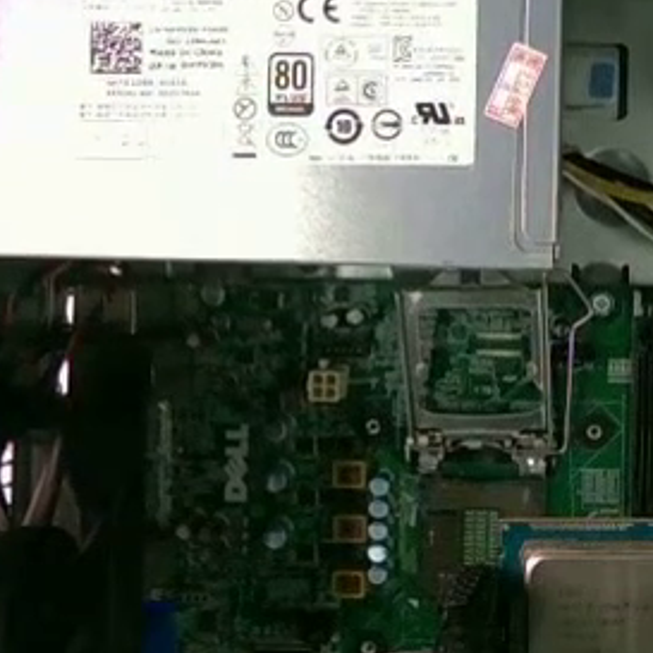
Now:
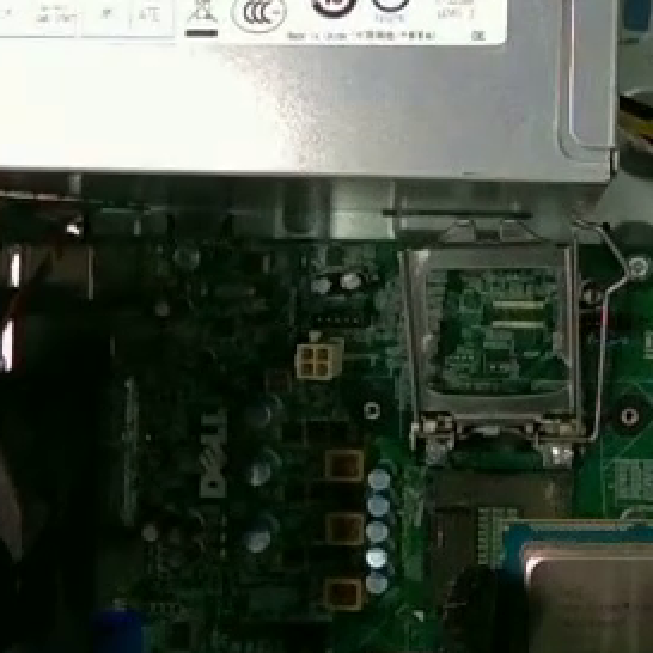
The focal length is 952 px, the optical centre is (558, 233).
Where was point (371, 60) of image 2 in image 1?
[372, 177]
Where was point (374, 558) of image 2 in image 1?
[375, 553]
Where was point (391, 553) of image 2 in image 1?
[389, 549]
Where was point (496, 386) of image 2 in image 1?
[479, 406]
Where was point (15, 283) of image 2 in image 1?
[70, 320]
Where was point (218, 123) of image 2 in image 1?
[257, 223]
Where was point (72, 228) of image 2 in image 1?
[114, 270]
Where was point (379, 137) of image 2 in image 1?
[377, 235]
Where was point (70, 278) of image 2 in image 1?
[118, 316]
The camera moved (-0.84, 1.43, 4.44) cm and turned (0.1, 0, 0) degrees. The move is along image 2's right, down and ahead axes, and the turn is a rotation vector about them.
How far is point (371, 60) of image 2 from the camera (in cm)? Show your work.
Match in image 1: (372, 177)
Lens distortion: small
Without the rotation = (372, 177) rotated by (-0.1, 0, 0) degrees = (372, 179)
Disparity in y = 179 - 60 = 119 px
Pixels from centre = 179 - 233 = -54 px
Depth = (focal length * move down - pixels from centre * move ahead) / disparity = (952 * 1.43 - (-54) * 4.44) / 119 = (1361.36 - (-239.76)) / 119 = 1601.12 / 119 = 13.5 cm
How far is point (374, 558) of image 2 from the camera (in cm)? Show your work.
Match in image 1: (375, 553)
Lens distortion: small
Without the rotation = (375, 553) rotated by (-0.1, 0, 0) degrees = (375, 555)
Disparity in y = 555 - 558 = -3 px, too small to triangulate
Depth by eye ≈ 26.8 cm
